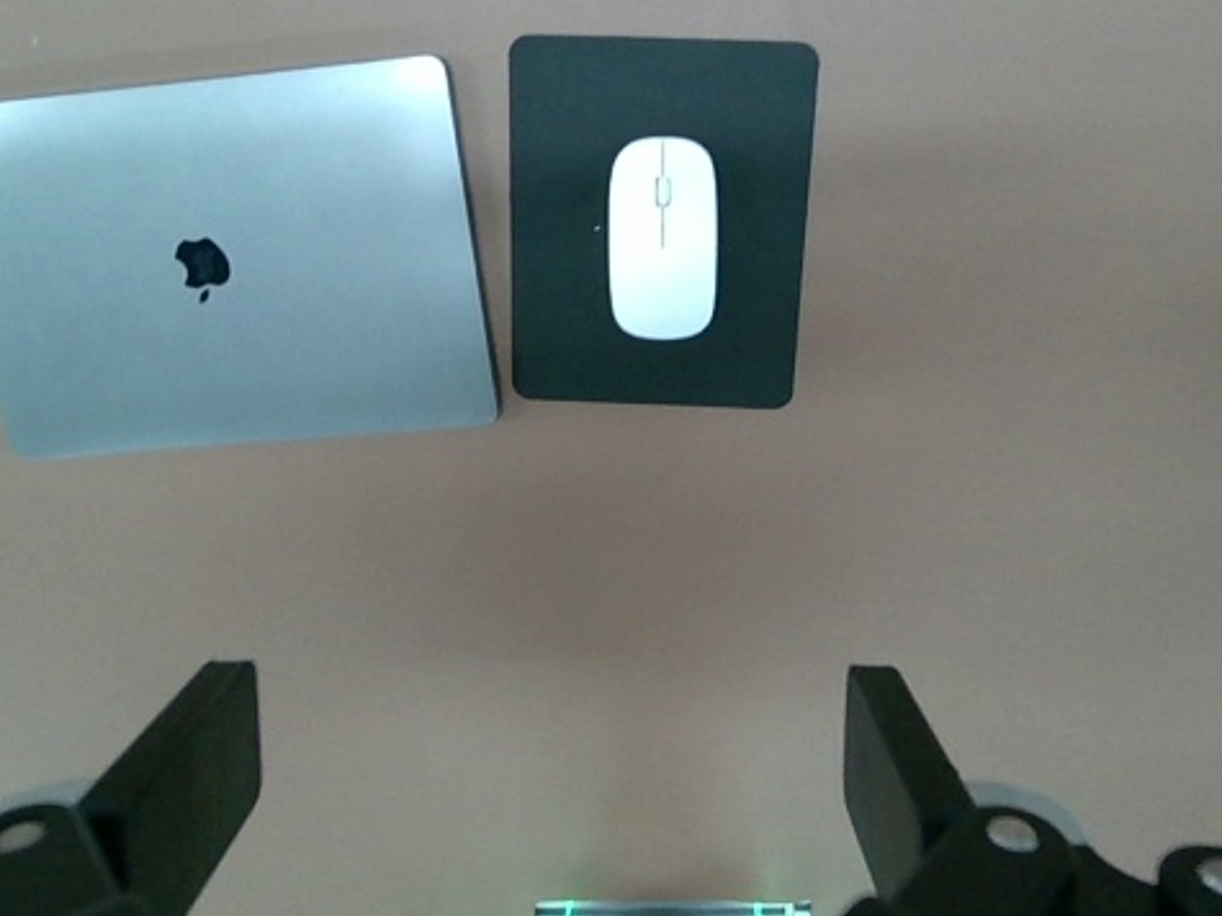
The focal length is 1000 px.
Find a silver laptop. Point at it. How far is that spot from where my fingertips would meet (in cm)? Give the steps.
Where the fingertips would meet: pixel (555, 689), depth ≈ 16.4 cm
Silver laptop: pixel (217, 261), depth ≈ 56.1 cm
Ahead = object depth - fingertip depth = 56.1 - 16.4 = 39.7 cm
Right of the fingertips ≈ -21.5 cm
Down from the fingertips ≈ -9.1 cm
Straight-line distance = √(ahead² + right² + down²) = √(39.7² + (-21.5)² + (-9.1)²) = 46.1 cm
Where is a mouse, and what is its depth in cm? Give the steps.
Position in the image: (665, 183)
Edge pixels: (662, 137), (662, 338)
Apparent size = 338 - 137 = 201 px
Actual size ≈ 11.3 cm
Depth = focal length × actual size / apparent size = 1000 × 11.3 / 201 = 56.2 cm
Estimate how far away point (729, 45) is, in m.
0.520
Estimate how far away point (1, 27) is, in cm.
53.5
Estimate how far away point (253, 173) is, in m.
0.545
